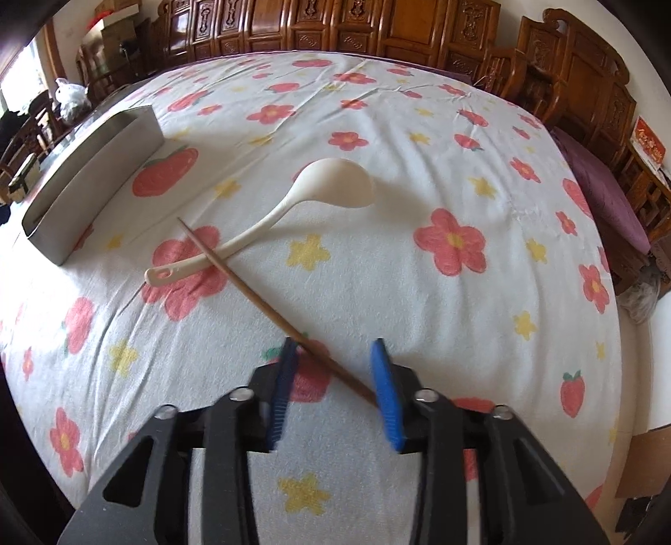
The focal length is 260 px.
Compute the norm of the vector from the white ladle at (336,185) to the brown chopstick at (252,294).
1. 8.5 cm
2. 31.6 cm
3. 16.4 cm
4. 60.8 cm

1

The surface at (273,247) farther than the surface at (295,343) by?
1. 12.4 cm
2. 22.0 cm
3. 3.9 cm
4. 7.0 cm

3

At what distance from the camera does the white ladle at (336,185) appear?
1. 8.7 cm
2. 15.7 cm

2

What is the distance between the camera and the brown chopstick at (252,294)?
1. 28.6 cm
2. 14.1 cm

2

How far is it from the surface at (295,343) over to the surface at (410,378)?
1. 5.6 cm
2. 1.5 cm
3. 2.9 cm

1

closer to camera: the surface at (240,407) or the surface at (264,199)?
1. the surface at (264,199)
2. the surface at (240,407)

2

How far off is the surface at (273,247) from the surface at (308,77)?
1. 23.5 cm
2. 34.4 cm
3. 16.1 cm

2

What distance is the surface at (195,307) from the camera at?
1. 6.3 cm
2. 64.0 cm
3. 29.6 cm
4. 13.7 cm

4

